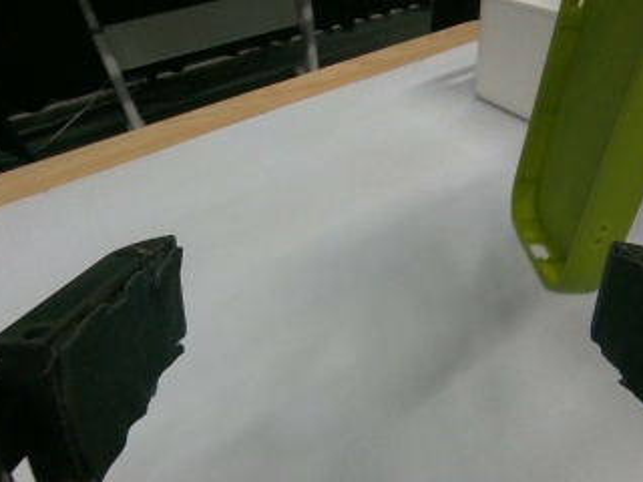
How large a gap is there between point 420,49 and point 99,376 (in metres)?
0.57

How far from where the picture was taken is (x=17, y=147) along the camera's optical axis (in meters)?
1.39

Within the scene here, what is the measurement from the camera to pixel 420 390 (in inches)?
8.25

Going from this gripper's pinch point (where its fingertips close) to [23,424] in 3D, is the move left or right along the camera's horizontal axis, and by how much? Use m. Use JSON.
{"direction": "left", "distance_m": 0.057}

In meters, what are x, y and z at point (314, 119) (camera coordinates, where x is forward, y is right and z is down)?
(0.415, -0.006, -0.115)

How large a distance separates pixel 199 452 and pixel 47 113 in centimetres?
212.4

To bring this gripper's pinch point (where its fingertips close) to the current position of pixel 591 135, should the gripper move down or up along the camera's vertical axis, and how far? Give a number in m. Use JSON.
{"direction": "up", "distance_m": 0.045}

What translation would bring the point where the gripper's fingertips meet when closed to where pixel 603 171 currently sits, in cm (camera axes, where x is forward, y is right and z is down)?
(0.4, 6.3, -2.7)

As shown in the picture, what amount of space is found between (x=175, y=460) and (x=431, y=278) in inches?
6.45

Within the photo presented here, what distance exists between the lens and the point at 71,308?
0.07 m

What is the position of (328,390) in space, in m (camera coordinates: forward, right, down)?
(0.215, 0.004, 0.074)

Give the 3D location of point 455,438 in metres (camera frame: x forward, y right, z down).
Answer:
(0.191, 0.060, 0.089)

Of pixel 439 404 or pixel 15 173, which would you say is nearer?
pixel 439 404

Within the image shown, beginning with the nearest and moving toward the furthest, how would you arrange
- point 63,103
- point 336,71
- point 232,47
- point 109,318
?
point 109,318 → point 336,71 → point 63,103 → point 232,47

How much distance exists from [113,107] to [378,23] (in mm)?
1438

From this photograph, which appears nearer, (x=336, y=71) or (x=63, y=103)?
(x=336, y=71)

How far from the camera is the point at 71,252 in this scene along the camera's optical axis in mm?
310

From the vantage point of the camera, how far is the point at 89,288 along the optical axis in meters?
0.07

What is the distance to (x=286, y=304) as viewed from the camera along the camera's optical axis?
0.26 m

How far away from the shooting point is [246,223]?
0.31 metres

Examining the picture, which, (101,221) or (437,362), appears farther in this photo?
(101,221)

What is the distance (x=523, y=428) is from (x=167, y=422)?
0.545 feet

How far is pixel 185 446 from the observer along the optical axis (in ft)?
0.67

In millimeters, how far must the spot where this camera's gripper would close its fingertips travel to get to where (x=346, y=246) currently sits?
174

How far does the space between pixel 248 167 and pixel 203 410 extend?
0.680 ft

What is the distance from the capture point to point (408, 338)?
9.10 inches

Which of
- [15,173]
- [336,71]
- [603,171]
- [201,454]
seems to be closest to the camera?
[603,171]
